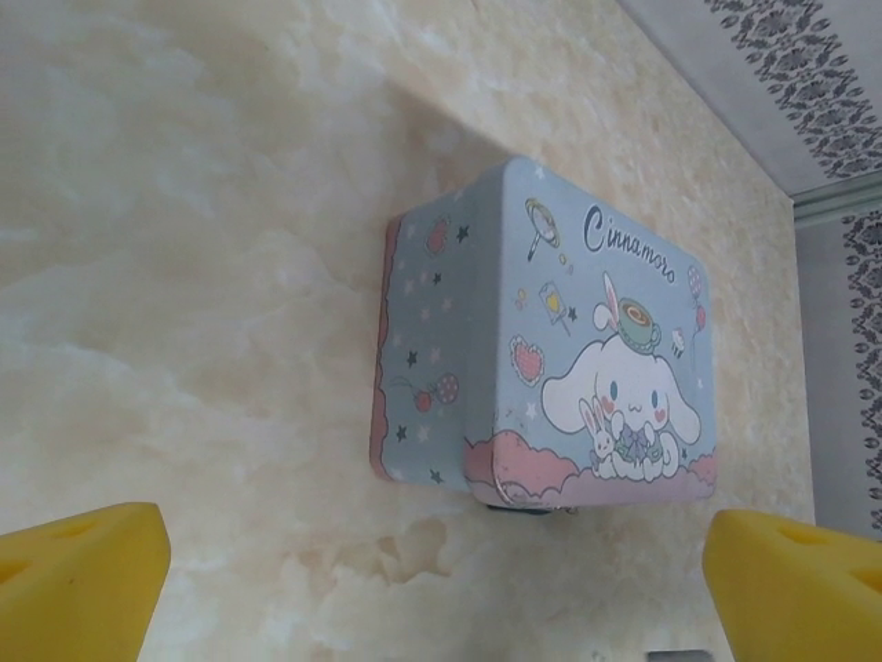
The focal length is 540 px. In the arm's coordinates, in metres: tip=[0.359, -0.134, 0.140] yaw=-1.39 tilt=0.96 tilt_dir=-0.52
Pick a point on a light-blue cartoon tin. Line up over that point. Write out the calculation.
Light-blue cartoon tin: at (551, 345)
Spot straight below the gripper: (187, 493)
Gap right in the picture: about 0.099 m
Gap up in the picture: about 0.053 m
Picture right, in the arm's axes = (cos(yaw), sin(yaw)) = (cos(-1.39), sin(-1.39)) = (0.180, -0.984)
Picture up, in the arm's axes = (-sin(yaw), cos(yaw)) = (0.984, 0.180)
Move = gap right * picture right + gap up * picture up = 0.099 * (0.180, -0.984) + 0.053 * (0.984, 0.180) = (0.070, -0.088) m
New position = tip + move = (0.359, -0.134) + (0.070, -0.088) = (0.429, -0.222) m
Distance to move = sqrt(0.070^2 + (-0.088)^2) = 0.112 m
Lined up to begin with (within 0.02 m)? 0.112 >= 0.02, so no
